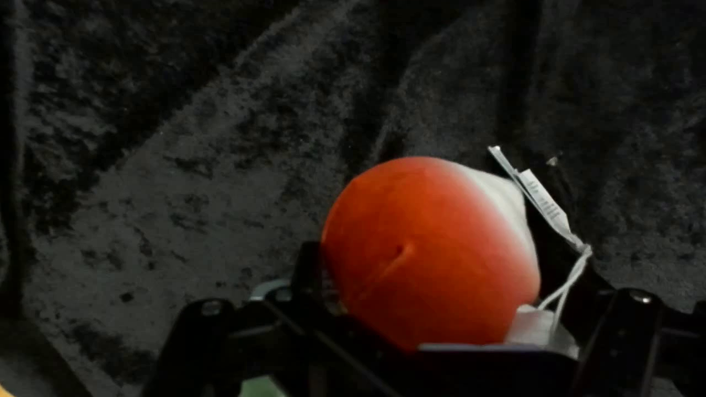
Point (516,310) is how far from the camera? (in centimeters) Estimated at 13.1 centimeters.
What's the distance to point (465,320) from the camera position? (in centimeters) Around 12.7 centimeters.
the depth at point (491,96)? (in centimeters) The camera is 17.8 centimeters from point (491,96).
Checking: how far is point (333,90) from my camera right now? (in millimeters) 187 millimeters.
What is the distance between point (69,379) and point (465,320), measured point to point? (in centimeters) Estimated: 22.8 centimeters.
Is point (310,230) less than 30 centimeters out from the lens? Yes.
